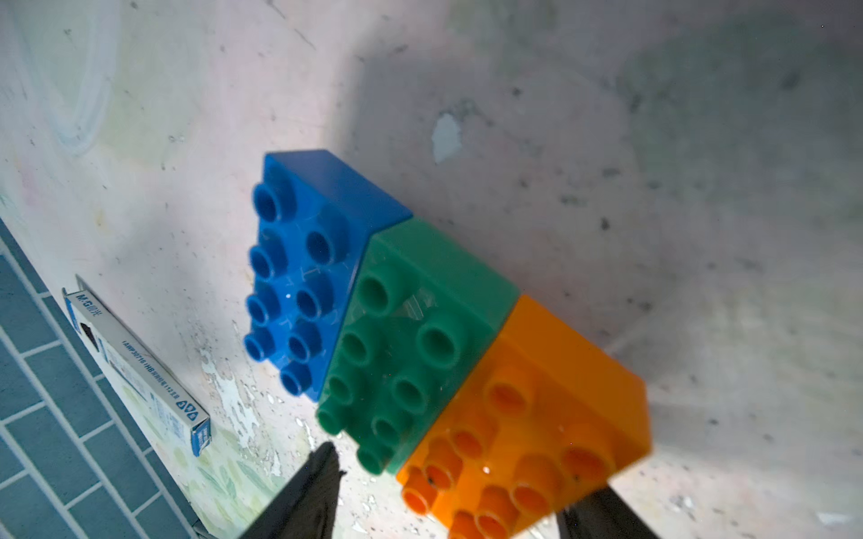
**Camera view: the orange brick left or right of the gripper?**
right

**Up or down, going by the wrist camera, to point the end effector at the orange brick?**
up

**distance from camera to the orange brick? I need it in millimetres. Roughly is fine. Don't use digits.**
fifty-seven millimetres

